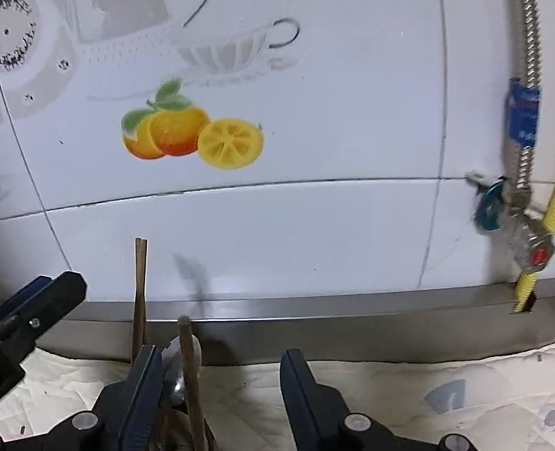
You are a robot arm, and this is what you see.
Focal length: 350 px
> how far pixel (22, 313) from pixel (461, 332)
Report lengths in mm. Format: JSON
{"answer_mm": 355}
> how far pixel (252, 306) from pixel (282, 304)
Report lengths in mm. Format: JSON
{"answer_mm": 27}
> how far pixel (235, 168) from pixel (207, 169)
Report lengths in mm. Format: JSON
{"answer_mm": 20}
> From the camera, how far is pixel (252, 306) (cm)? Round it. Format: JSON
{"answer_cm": 30}
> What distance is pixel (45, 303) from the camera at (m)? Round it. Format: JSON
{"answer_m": 0.14}
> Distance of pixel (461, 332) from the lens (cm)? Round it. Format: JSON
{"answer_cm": 30}
